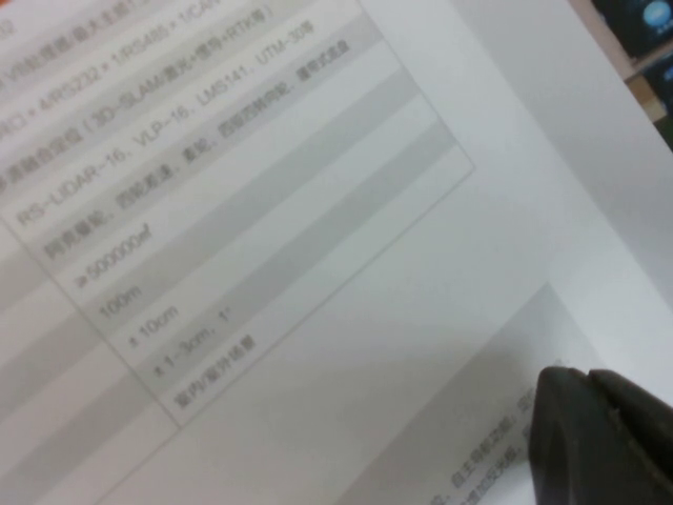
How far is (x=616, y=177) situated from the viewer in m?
0.15

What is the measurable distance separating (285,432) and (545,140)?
0.09m

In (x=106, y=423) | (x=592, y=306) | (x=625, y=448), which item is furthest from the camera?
(x=592, y=306)

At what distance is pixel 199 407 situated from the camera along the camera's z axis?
0.11m

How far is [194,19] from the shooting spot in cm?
12.3

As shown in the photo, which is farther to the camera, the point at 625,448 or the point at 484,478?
the point at 484,478

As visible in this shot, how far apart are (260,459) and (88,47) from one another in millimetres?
80

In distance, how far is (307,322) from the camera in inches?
4.73

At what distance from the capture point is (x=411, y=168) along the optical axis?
0.13 m

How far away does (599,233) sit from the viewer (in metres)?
0.15

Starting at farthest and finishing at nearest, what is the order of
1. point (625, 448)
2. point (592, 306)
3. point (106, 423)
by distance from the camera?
1. point (592, 306)
2. point (106, 423)
3. point (625, 448)

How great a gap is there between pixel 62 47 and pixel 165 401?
65 millimetres

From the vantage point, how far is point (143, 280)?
0.11 metres

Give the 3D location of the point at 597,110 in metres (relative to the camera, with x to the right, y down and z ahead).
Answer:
(0.063, -0.036, 0.151)

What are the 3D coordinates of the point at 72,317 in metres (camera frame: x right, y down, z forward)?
(-0.044, 0.009, 0.108)

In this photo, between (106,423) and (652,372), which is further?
(652,372)

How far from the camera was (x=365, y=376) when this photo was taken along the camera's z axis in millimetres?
122

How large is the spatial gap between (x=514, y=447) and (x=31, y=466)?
90 mm

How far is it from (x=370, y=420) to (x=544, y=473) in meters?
0.03

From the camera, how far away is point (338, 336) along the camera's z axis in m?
0.12

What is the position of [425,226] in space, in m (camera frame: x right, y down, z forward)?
(0.019, -0.007, 0.132)
